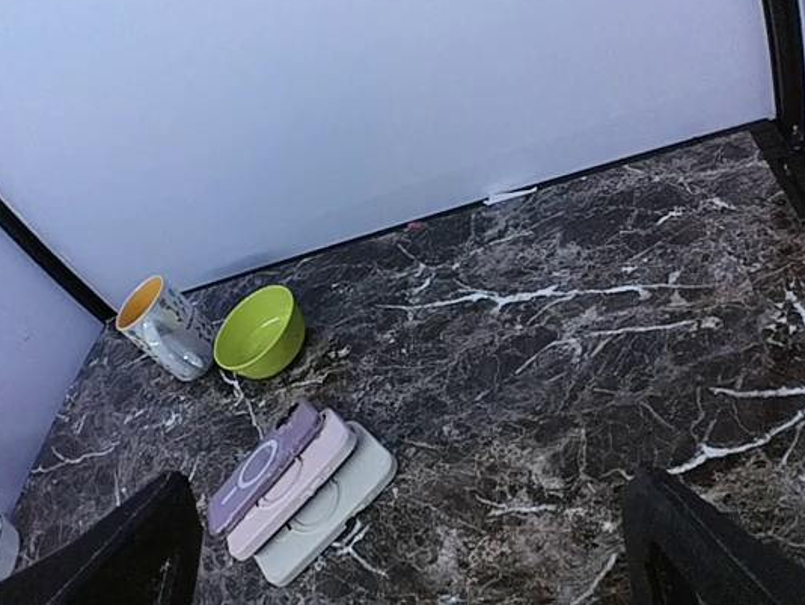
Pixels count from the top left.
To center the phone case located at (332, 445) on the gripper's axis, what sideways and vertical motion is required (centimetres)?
Left: 6.4 centimetres / down: 22.7 centimetres
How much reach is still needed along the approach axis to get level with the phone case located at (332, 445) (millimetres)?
221 millimetres
